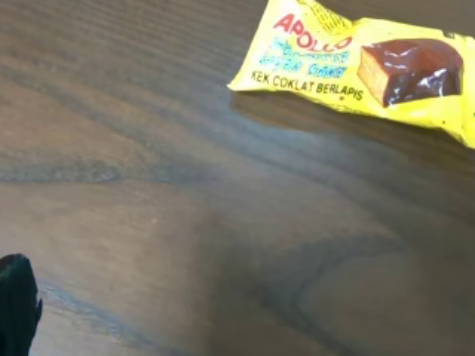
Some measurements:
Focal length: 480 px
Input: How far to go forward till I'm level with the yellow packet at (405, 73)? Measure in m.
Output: 0.11
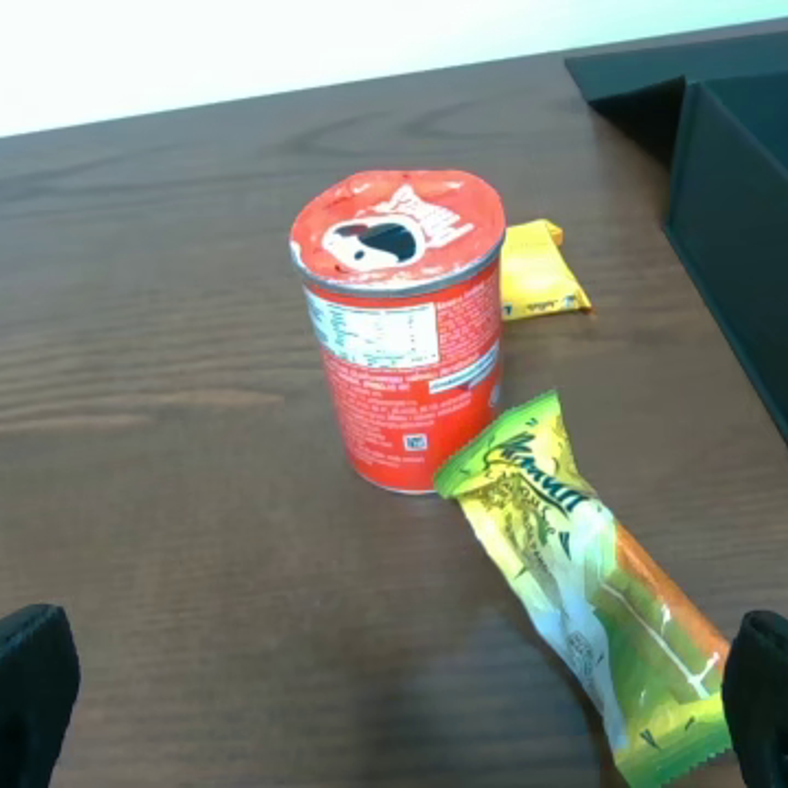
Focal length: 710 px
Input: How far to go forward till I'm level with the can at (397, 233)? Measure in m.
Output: 0.15
